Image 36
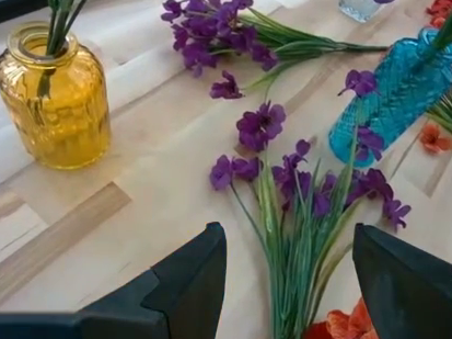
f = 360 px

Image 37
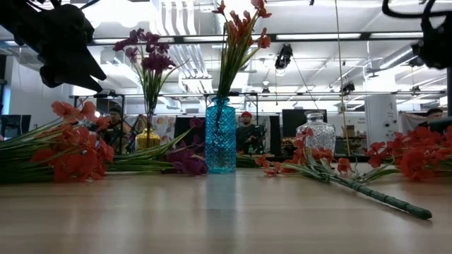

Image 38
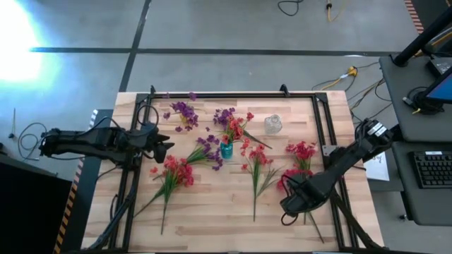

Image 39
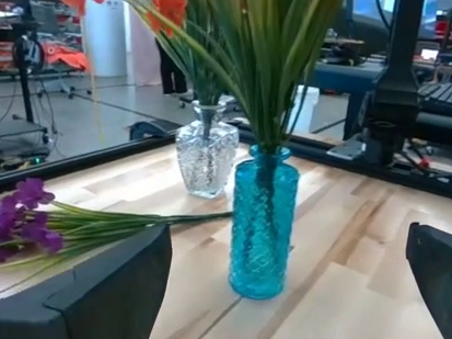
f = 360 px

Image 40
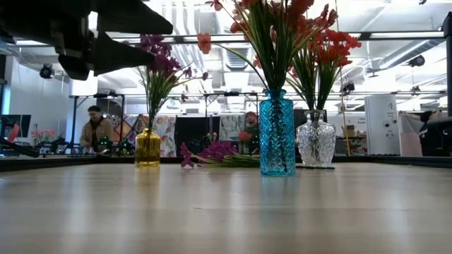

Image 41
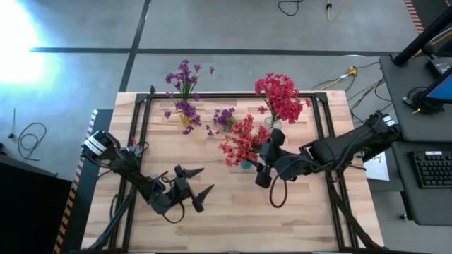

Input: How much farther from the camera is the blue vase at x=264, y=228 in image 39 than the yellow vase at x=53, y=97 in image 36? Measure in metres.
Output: 0.087 m.
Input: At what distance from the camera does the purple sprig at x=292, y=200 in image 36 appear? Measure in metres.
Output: 0.302 m.
